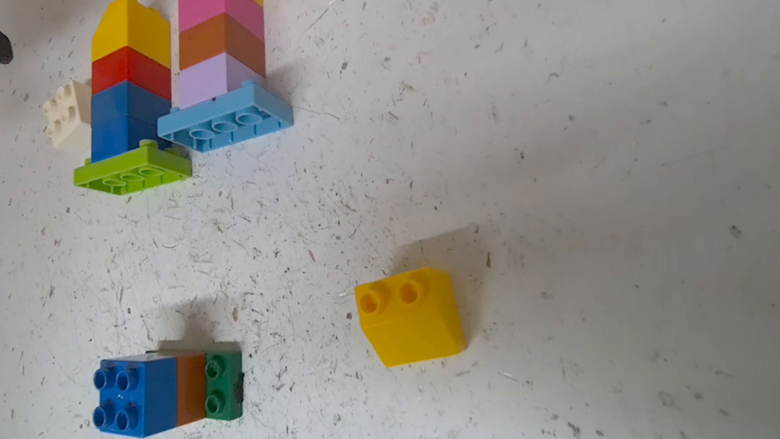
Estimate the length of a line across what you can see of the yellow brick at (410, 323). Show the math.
Actual span ≈ 3.6 cm
Opposite edges: (399, 274), (419, 360)
Span in pixels = √((419 - 399)² + (360 - 274)²) = 88 px
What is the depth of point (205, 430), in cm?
25.1
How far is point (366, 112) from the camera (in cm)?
22.0
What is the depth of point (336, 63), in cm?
23.0
